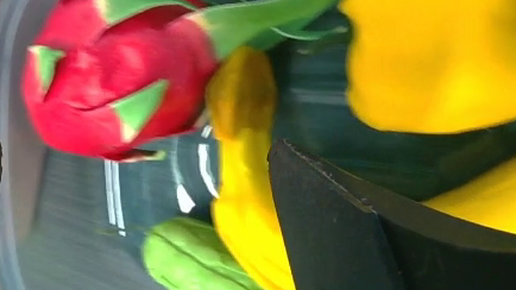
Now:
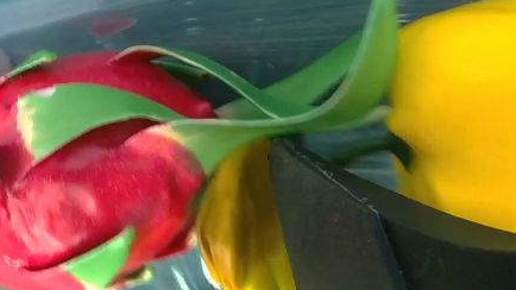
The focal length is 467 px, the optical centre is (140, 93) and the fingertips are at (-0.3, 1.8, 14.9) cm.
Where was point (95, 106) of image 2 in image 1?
out of view
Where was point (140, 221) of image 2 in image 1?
[171, 80]
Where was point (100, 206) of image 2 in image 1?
[144, 64]
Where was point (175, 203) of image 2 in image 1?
[195, 78]
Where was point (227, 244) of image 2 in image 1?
[229, 101]
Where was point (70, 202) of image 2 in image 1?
[124, 59]
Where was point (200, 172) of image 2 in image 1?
[215, 57]
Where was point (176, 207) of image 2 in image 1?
[195, 82]
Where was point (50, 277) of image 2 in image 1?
[98, 115]
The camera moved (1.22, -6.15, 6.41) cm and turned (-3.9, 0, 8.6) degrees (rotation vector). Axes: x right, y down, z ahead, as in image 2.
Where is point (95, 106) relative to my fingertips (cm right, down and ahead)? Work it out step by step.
In image 1: out of view, so can't triangulate
Estimated depth ≈ 14.3 cm
Right of the camera = (x - centre x) * depth / focal length = (95 - 140) * 14.3 / 467 = -1.4 cm
Down from the camera = (y - centre y) * depth / focal length = (106 - 93) * 14.3 / 467 = 0.4 cm
From the fingertips = (right, down, depth) - fingertips = (-1.4, 0.4, 14.3) - (-0.3, 1.8, 14.9) = (-1.1, -1.4, -0.6) cm
Would the fingertips close on that exact spot? maybe
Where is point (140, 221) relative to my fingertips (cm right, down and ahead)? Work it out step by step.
In image 1: (171, 80)
Lens distortion: small
Without the rotation = (171, 80) rotated by (3.9, 0, -8.6) degrees = (166, 44)
Parallax in y = 44 - 221 = -177 px
Pixels from centre = 44 - 93 = -49 px
Depth = (focal length * move down - pixels from centre * move ahead) / parallax = (467 * (-6.15) - (-49) * 6.41) / (-177) = (-2872.05 - (-314.09)) / (-177) = -2557.96 / (-177) = 14.5 cm
Right of the camera = (x - centre x) * depth / focal length = (140 - 140) * 14.5 / 467 = 0.0 cm
Down from the camera = (y - centre y) * depth / focal length = (221 - 93) * 14.5 / 467 = 4.0 cm
From the fingertips = (right, down, depth) - fingertips = (0.0, 4.0, 14.5) - (-0.3, 1.8, 14.9) = (0.3, 2.2, -0.4) cm
Would the fingertips close on that exact spot? maybe
